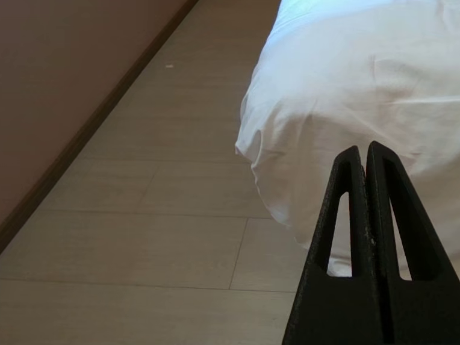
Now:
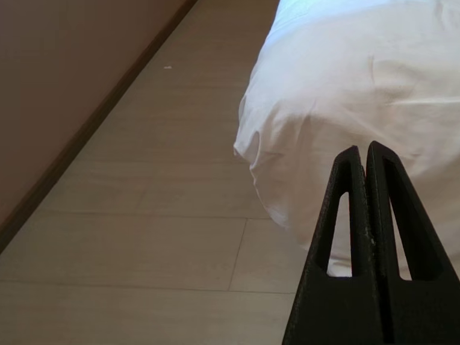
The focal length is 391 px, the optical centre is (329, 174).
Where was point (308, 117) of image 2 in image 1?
[310, 115]
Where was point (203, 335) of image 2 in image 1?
[203, 333]
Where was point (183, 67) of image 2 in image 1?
[185, 66]
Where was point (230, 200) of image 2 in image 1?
[231, 199]
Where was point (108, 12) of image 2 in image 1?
[109, 11]
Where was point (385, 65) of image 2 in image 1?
[386, 65]
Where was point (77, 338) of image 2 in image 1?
[78, 336]
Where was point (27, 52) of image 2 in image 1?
[29, 50]
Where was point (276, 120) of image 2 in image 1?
[277, 119]
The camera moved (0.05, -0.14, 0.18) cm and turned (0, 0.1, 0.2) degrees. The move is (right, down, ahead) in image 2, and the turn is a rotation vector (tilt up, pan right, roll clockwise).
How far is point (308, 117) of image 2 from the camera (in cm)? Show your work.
In image 1: (310, 115)
Lens distortion: small
Corrected for the turn = (310, 115) rotated by (0, -0.1, -0.2) degrees = (309, 115)
Parallax in y = 115 − 117 = -2 px, too small to triangulate
Estimated depth ≈ 36.6 cm
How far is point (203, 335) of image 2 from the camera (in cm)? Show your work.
In image 1: (203, 333)
Lens distortion: small
Corrected for the turn = (203, 333) rotated by (0, -0.1, -0.2) degrees = (203, 334)
Parallax in y = 334 − 335 = -1 px, too small to triangulate
Estimated depth ≈ 78.0 cm
